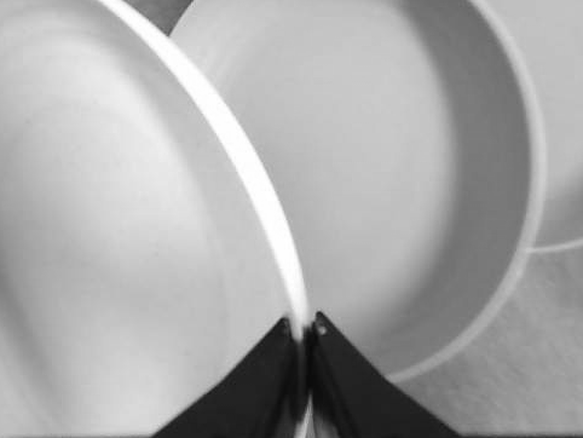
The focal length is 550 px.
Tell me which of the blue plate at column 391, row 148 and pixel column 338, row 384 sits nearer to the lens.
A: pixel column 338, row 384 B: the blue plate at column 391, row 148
A

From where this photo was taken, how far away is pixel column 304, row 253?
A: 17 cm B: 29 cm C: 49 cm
B

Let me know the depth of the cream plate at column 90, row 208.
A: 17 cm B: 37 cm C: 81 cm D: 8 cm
A

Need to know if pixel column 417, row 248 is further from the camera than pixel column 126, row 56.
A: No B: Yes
B

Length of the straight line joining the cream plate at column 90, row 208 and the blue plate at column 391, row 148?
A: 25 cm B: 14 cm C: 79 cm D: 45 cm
B

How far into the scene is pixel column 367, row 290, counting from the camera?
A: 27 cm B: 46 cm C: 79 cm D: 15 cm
A

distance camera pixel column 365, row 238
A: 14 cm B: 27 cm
B

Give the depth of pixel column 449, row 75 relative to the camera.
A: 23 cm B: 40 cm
A

